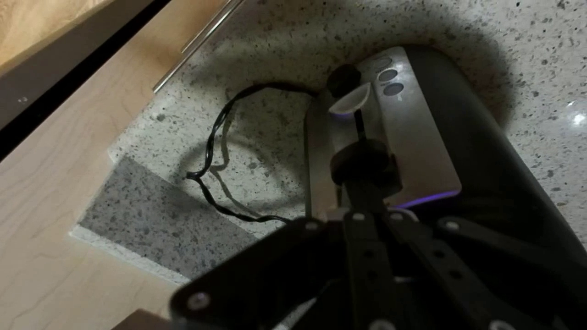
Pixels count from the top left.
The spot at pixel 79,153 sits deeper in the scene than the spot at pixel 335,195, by 154 millimetres.
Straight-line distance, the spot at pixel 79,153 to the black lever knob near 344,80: 295 millimetres.
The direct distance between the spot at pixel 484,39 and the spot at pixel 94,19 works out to 576 millimetres.
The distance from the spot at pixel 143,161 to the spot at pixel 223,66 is 160 millimetres.
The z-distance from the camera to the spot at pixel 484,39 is 290 millimetres.
